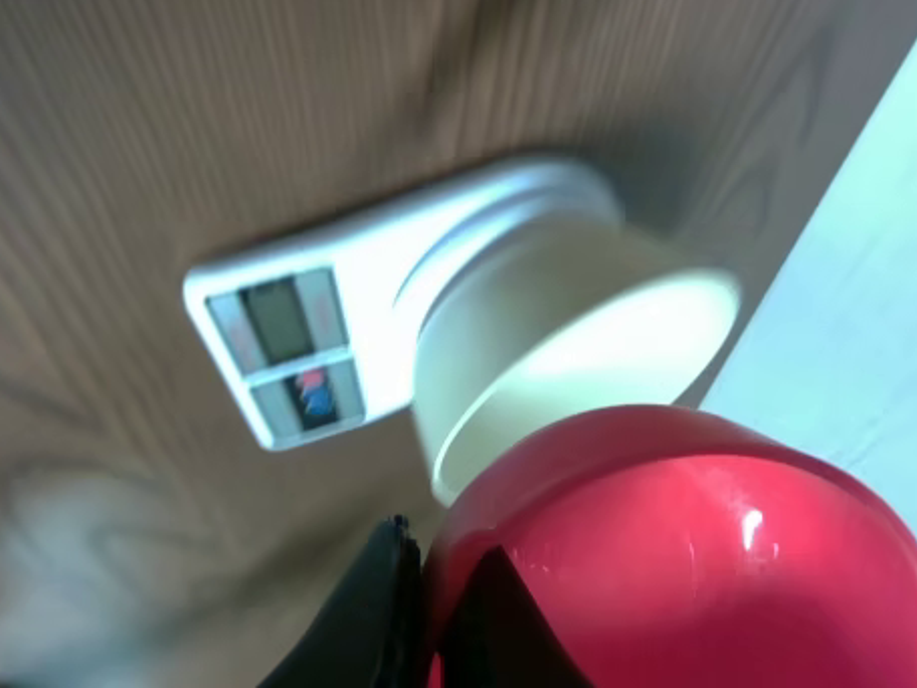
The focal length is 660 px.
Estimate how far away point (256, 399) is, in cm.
34.0
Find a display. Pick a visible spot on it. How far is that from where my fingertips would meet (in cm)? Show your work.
Where the fingertips would meet: pixel (432, 557), depth ≈ 9.5 cm
Display: pixel (274, 306), depth ≈ 29.0 cm
Forward = object depth - fingertip depth = 29.0 - 9.5 = 19.5 cm
Right of the fingertips ≈ -7.2 cm
Down from the fingertips ≈ -4.2 cm
Distance = √(forward² + right² + down²) = √(19.5² + (-7.2)² + (-4.2)²) = 21.2 cm
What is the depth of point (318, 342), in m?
0.323
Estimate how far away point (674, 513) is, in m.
0.104
